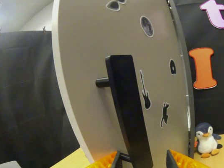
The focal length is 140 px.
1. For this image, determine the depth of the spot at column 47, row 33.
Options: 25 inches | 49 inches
49 inches
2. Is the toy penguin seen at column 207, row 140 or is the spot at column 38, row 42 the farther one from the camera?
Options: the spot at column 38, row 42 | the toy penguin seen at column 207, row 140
the spot at column 38, row 42
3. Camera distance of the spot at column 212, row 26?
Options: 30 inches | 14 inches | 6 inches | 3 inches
30 inches
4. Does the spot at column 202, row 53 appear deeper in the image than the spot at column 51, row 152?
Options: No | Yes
No
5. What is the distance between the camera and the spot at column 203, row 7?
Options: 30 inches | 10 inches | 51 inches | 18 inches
30 inches
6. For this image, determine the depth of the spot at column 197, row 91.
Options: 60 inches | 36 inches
36 inches
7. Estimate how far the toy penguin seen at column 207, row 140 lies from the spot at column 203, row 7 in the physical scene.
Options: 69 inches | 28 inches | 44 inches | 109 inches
44 inches
